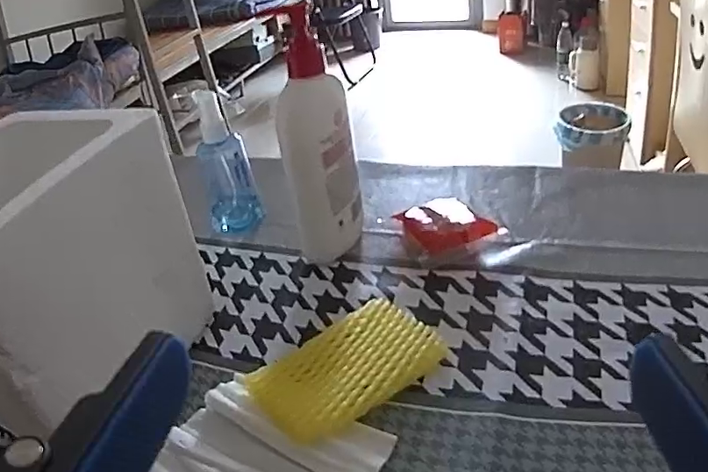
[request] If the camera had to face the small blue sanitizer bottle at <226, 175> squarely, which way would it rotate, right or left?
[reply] left
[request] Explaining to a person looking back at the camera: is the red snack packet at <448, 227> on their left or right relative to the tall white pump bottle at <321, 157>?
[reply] left
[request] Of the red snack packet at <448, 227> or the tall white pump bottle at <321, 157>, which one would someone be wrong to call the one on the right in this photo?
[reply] the tall white pump bottle
